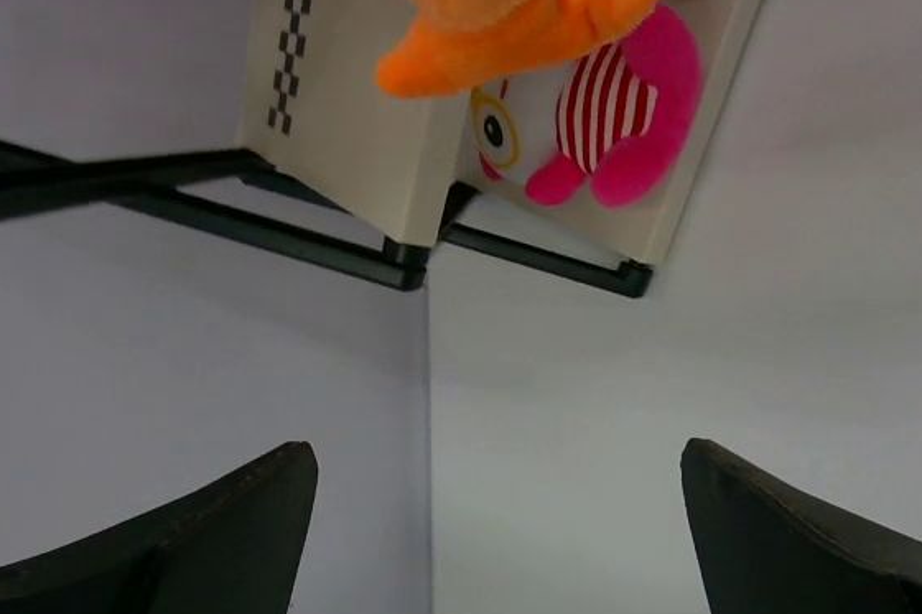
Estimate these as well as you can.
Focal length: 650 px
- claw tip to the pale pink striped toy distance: 31.3 centimeters
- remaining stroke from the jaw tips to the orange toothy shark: 6.7 centimeters
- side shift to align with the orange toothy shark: Left 0.5 centimeters
